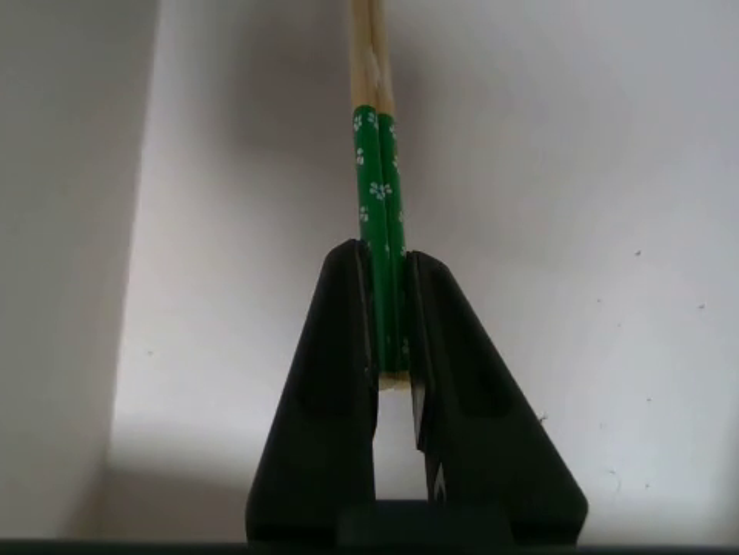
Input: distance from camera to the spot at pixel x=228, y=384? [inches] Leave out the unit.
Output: 9.4
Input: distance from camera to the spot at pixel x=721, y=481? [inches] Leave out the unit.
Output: 10.0
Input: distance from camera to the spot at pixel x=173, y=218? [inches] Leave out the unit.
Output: 8.9
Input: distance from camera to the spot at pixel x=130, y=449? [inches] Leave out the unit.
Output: 9.4
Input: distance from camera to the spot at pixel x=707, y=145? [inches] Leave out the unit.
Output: 9.3
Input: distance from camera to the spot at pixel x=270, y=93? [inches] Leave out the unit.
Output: 8.9
